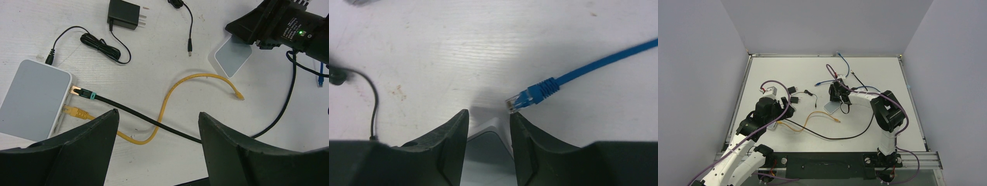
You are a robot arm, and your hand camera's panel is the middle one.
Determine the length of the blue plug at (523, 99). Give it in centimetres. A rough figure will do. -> Approximately 5cm.
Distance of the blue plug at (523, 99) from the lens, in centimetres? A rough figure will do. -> Approximately 13cm.
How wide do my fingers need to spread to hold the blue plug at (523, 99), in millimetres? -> Approximately 14mm.
